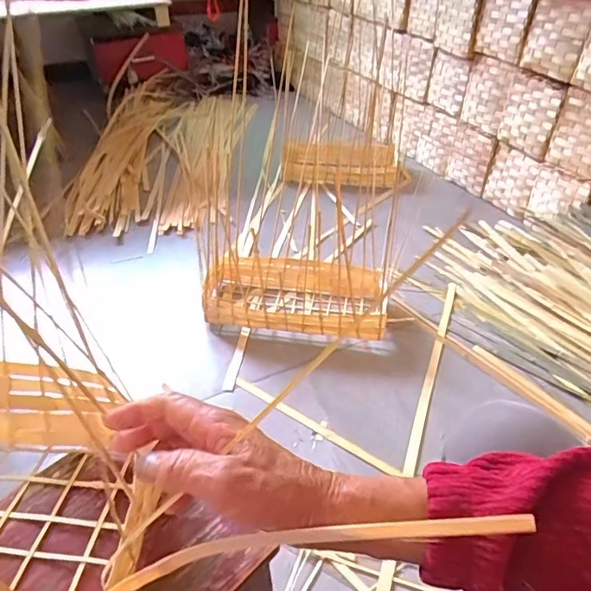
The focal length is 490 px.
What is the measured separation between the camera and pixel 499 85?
4.840 ft

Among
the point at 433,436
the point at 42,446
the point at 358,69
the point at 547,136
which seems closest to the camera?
the point at 42,446

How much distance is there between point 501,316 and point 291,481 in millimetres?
1036

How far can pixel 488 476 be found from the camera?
285 mm

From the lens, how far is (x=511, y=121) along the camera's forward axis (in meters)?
1.467

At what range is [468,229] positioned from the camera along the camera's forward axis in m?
1.432

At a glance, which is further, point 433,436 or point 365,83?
point 365,83

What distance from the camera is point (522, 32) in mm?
1362

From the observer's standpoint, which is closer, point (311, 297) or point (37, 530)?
point (37, 530)

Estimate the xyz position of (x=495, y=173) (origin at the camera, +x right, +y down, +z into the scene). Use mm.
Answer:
(644, -394, 1584)

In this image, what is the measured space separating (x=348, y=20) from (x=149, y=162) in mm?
994

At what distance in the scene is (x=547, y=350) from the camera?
110.0cm

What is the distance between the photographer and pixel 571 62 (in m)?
1.308

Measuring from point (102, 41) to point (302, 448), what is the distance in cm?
239.6

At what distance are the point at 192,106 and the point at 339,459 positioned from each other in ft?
6.872

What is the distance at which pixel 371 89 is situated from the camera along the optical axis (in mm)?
1987

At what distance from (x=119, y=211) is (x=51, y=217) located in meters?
0.202

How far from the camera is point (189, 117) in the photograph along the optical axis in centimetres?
235.8

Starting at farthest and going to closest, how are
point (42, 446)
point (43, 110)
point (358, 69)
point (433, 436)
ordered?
point (358, 69)
point (43, 110)
point (433, 436)
point (42, 446)

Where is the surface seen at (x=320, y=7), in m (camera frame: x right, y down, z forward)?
(0.116, -1.314, 2.242)

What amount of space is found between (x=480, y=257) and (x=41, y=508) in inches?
48.85

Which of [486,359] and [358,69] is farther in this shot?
[358,69]

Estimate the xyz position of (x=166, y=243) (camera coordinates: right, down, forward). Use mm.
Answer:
(-383, -155, 1459)
